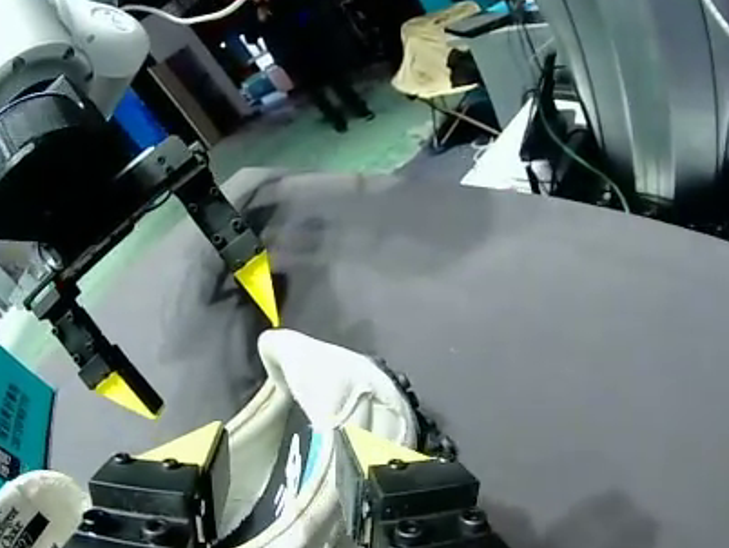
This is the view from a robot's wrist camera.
Depth reading at pixel <26, 149>?
Its depth is about 3.6 in.

Compare the depth of pixel <225, 394> and pixel <185, 115>. Which is farther?
Pixel <185, 115>.

Say which is nearer to the lens: pixel <133, 481> or pixel <19, 481>.
Should be pixel <133, 481>.

Could you estimate how far pixel <158, 104> is from the camera?
171.5 in from the camera.

From this vantage point, how far off is pixel <523, 147>?
Approximately 28.7 in.

